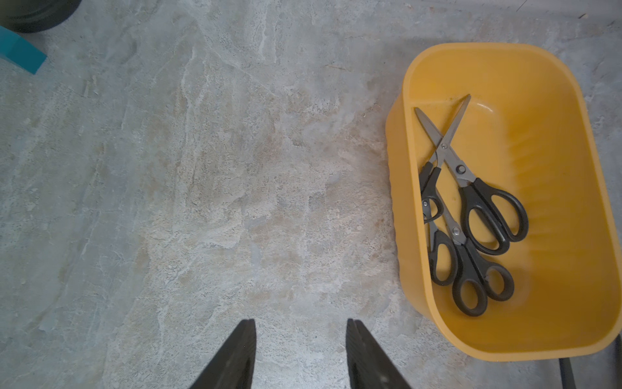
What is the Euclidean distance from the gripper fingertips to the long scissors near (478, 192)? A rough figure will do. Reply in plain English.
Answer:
Estimated at 0.24 m.
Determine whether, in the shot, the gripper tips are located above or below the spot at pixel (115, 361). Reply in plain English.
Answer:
The gripper tips appear above the spot at pixel (115, 361) in the shot.
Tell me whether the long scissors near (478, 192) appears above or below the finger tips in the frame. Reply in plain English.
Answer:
In the frame, the long scissors near (478, 192) is above the finger tips.
